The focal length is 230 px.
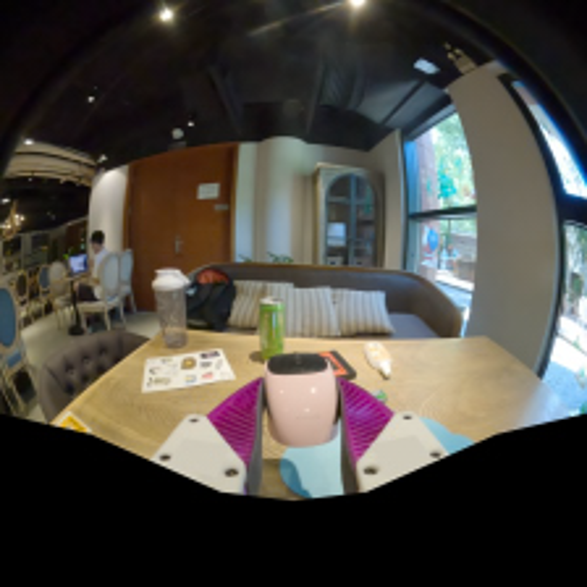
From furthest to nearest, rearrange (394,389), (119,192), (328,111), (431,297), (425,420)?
(119,192)
(328,111)
(431,297)
(394,389)
(425,420)

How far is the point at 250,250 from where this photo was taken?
295.2 cm

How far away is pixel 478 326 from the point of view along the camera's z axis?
1070 millimetres

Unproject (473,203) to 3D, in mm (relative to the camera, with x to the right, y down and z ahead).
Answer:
(1403, -704, 1261)

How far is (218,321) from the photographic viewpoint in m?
1.255

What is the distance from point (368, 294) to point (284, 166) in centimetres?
220.6

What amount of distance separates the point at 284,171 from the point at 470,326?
2.726 metres

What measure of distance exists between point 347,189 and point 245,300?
1929 millimetres

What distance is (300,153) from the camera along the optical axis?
2704mm

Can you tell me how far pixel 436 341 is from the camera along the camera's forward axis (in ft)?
2.068

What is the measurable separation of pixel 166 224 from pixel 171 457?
3.491 metres

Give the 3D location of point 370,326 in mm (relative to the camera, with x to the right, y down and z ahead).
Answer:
(415, 180, 1185)

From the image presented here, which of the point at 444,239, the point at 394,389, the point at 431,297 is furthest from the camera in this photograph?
the point at 444,239

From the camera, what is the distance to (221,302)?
1370 mm

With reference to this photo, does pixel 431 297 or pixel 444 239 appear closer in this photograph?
pixel 431 297

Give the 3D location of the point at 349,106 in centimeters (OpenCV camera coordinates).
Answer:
(50.3, -168.1, 148.7)

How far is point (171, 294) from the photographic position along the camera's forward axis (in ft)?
1.754

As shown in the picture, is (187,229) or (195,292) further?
(187,229)

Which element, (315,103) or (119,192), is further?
(119,192)

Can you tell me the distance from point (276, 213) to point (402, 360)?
261.3cm

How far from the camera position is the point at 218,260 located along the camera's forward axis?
3.036 m

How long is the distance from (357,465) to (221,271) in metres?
1.708

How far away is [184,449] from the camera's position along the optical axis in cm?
6.6
